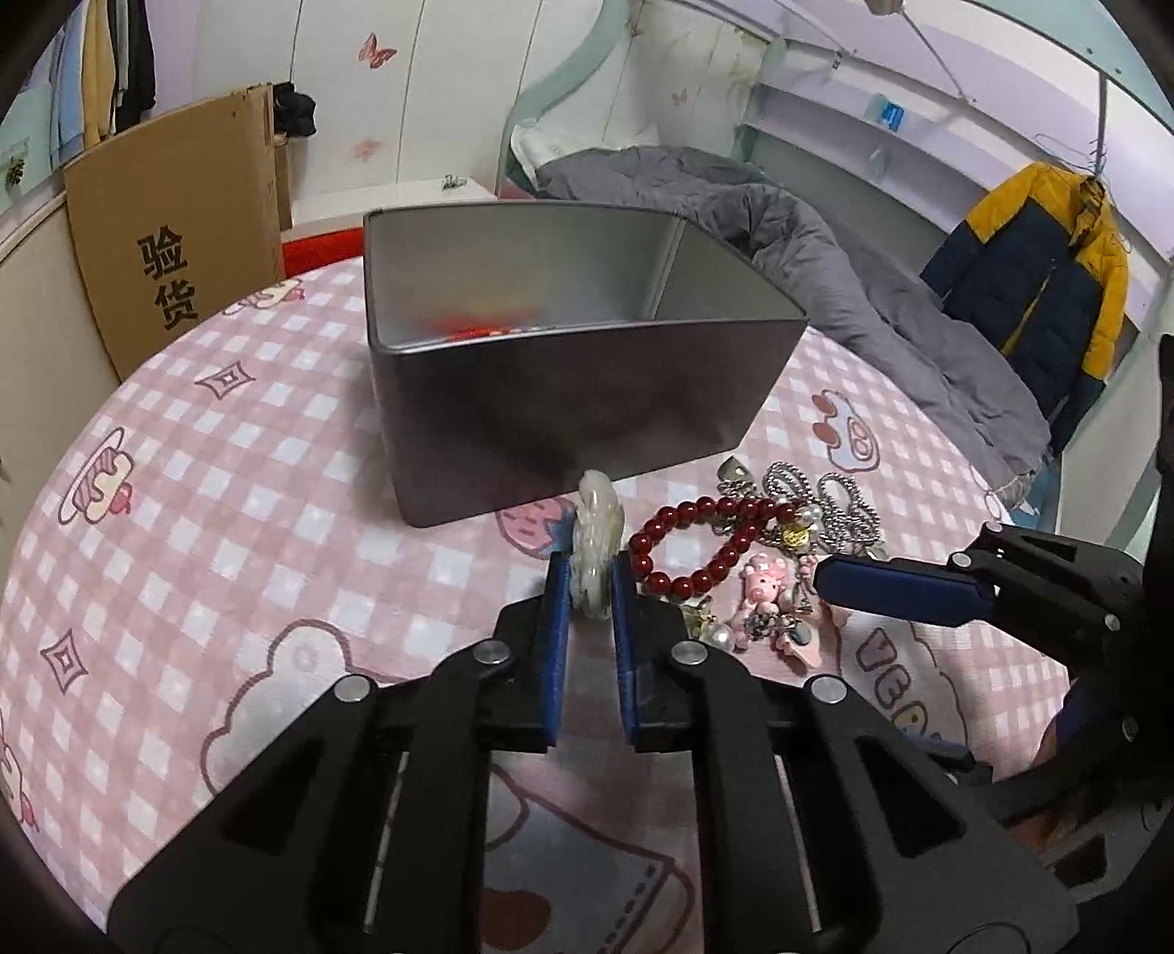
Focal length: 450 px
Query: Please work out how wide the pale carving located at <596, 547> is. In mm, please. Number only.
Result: 13
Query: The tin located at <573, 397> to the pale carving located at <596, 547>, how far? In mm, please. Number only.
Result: 42
